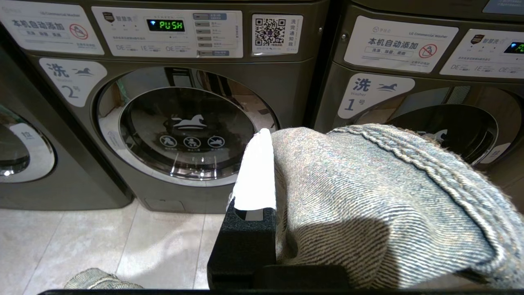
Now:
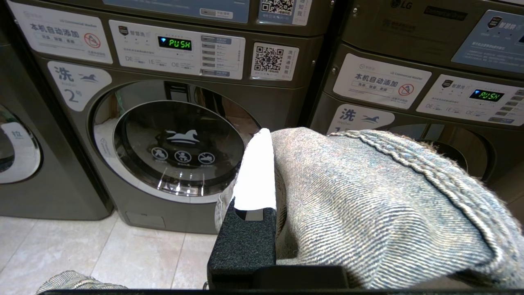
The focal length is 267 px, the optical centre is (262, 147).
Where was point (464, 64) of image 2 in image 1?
[499, 14]
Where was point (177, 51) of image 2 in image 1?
[169, 33]
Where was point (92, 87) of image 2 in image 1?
[89, 81]
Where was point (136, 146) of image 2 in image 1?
[144, 135]
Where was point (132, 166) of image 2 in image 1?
[144, 155]
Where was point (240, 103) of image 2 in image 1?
[244, 82]
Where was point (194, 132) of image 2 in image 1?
[200, 117]
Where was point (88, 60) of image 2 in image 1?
[79, 53]
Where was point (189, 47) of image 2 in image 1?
[181, 28]
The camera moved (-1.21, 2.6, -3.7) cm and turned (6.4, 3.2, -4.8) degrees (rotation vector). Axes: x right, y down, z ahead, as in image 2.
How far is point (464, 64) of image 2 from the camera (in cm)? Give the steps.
In image 1: (499, 14)
Lens distortion: small
With the camera's turn undone = (499, 14) rotated by (-6.4, -3.2, 4.8) degrees = (473, 72)
Parallax in x = 473 − 464 = 9 px, too small to triangulate
Depth by eye ≈ 55.6 cm
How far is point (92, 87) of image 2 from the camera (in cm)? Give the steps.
In image 1: (89, 81)
Lens distortion: small
With the camera's turn undone = (89, 81) rotated by (-6.4, -3.2, 4.8) degrees = (77, 95)
Parallax in x = 77 − 92 = -15 px
Pixels from centre = 77 − 262 = -185 px
Depth = (focal length × move right − pixels from centre × move ahead) / parallax = (267 × (-1.21) − (-185) × (-3.7)) / (-15) = (-323.07 − 684.5) / (-15) = -1007.57 / (-15) = 67.2 cm
